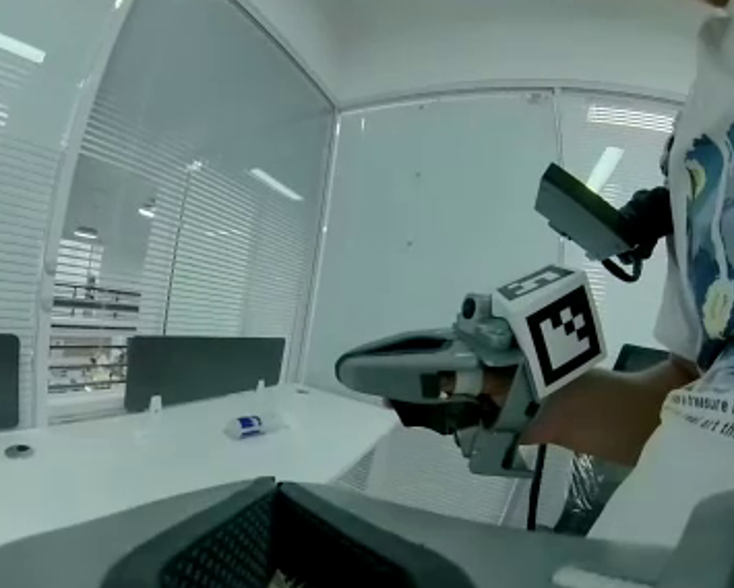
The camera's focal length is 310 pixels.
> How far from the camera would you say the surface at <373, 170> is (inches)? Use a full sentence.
The depth of the surface at <373, 170> is 63.8 inches.
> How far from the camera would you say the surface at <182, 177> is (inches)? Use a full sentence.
The depth of the surface at <182, 177> is 33.6 inches.
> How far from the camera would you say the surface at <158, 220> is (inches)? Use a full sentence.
The depth of the surface at <158, 220> is 30.8 inches.
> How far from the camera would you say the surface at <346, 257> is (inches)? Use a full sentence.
The depth of the surface at <346, 257> is 63.1 inches.
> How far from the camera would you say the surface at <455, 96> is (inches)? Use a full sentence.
The depth of the surface at <455, 96> is 60.1 inches.
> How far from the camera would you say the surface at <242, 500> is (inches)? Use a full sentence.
The depth of the surface at <242, 500> is 3.0 inches.
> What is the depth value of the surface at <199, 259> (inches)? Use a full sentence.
Along the camera's viewing axis, the surface at <199, 259> is 37.1 inches out.
